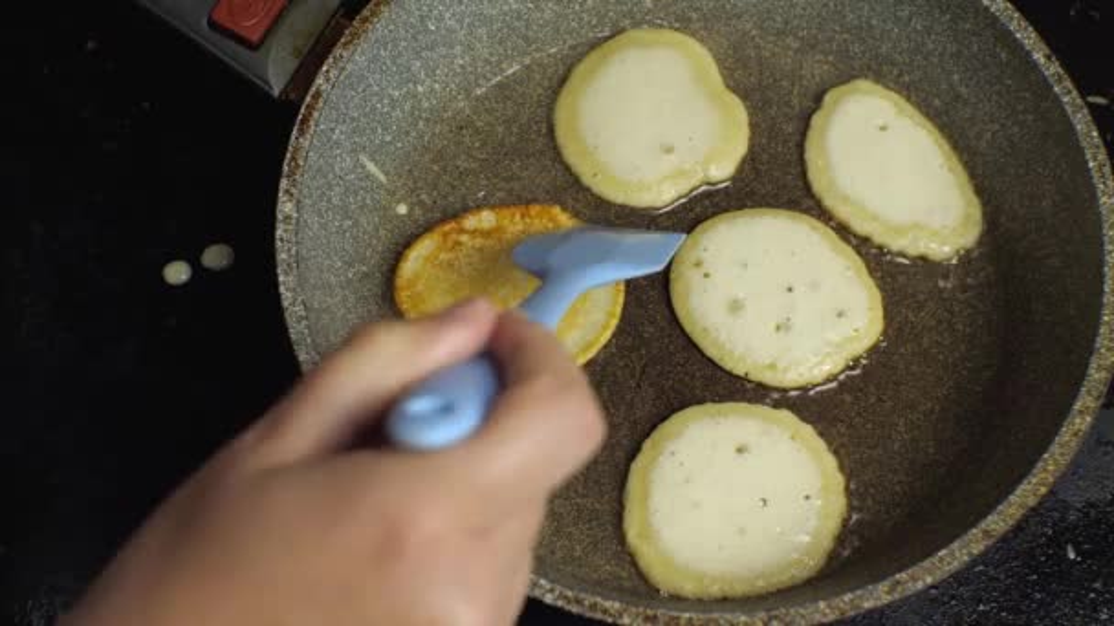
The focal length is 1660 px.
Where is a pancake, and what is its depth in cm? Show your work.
Pixel: (495, 271)
Endpoints: (407, 248), (622, 306)
Size in pixels = sqrt((622 - 407)**2 + (306 - 248)**2) = 223 px
Actual size ~ 7.2 cm
Depth = focal length * actual size / size in pixels = 1660 * 7.2 / 223 = 53.6 cm
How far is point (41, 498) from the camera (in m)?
0.527
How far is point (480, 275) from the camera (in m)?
0.539
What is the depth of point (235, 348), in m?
0.546
